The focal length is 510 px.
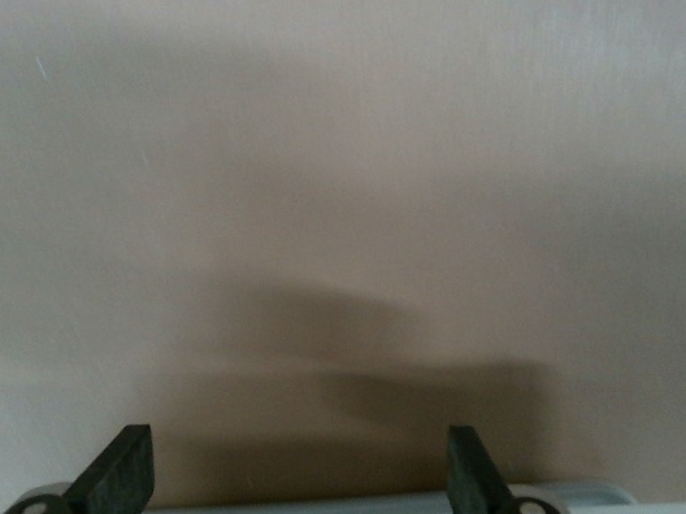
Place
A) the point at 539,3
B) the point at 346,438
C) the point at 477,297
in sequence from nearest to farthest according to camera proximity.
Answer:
the point at 539,3 → the point at 477,297 → the point at 346,438

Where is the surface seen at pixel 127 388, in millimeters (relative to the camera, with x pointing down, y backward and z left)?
(60, -226, 98)

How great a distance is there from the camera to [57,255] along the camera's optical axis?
0.203m

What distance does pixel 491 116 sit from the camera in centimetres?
17.5

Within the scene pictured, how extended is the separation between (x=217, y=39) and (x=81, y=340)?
141mm

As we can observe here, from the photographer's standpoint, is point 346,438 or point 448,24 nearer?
point 448,24

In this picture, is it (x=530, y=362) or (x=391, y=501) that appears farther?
(x=391, y=501)

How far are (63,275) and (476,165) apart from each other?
0.171 meters

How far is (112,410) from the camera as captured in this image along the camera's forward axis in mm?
231

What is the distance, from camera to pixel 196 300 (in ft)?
0.681

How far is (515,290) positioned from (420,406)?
0.067 metres

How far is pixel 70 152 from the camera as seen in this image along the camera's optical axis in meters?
0.187

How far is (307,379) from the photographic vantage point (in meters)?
0.219

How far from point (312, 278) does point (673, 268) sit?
5.43 inches

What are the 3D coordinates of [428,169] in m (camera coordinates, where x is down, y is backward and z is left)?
(-0.032, -0.183, -0.031)

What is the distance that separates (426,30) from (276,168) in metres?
0.069

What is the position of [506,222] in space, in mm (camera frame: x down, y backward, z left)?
(-13, -189, -61)

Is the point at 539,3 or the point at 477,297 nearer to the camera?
the point at 539,3

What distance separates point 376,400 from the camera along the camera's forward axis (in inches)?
8.73

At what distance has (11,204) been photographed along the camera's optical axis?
7.70 inches

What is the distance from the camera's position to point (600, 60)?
0.548ft

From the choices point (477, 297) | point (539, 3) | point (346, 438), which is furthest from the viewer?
point (346, 438)

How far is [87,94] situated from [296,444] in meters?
0.171
